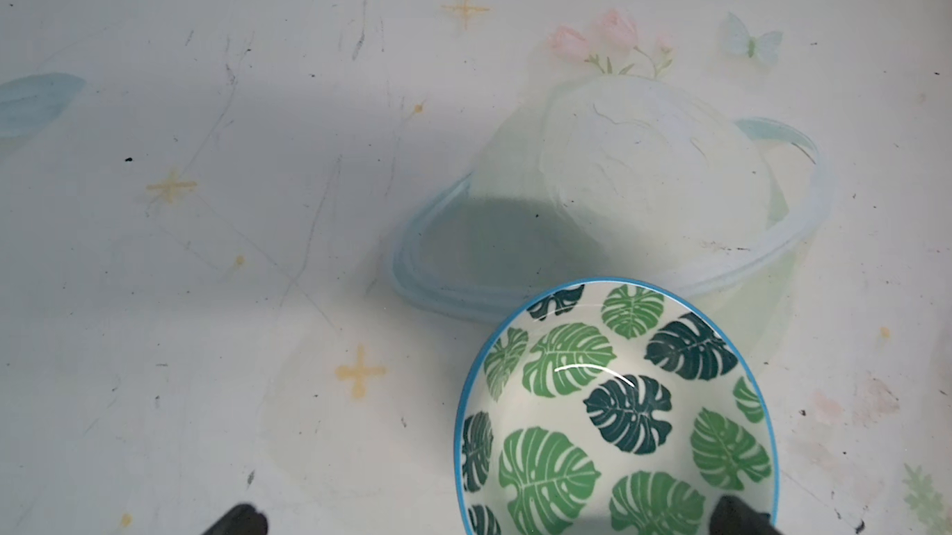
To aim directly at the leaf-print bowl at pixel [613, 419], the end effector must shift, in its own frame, down.
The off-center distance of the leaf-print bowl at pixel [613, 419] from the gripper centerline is 5.9 centimetres to the right.
